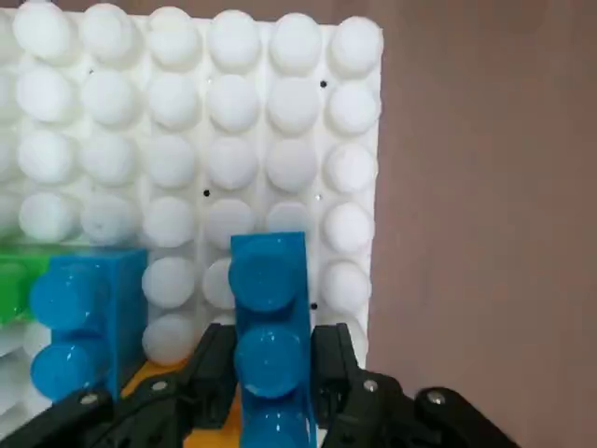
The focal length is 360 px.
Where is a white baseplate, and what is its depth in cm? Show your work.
Pixel: (135, 117)
Edge pixels: (181, 358), (191, 18)
Apparent size = √((191 - 181)² + (358 - 18)²) = 340 px
Physical size ≈ 17.5 cm
Distance from the camera = focal length · physical size / apparent size = 360 · 17.5 / 340 = 18.5 cm
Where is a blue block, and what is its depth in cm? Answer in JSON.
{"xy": [88, 298], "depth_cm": 15.0}
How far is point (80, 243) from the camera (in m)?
0.194
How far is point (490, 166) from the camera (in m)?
0.227
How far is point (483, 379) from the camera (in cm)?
23.8
